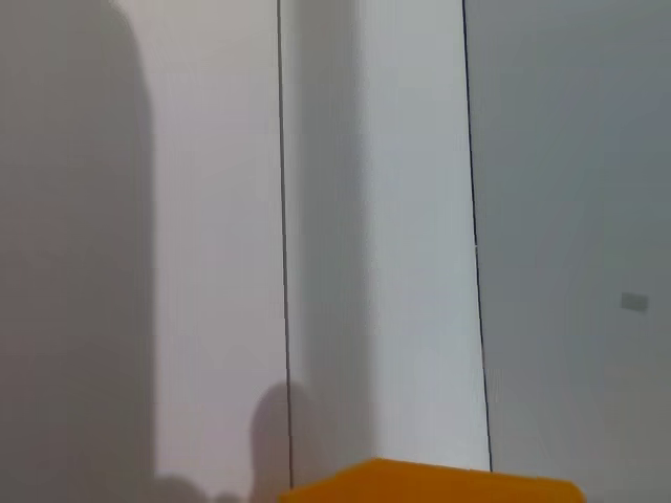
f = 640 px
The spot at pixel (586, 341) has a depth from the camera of 82.6 cm.
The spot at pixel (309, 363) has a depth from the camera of 60.7 cm.
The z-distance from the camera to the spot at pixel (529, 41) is 87.9 cm.
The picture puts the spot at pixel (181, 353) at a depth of 49.4 cm.
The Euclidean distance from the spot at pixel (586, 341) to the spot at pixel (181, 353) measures 55.5 cm.
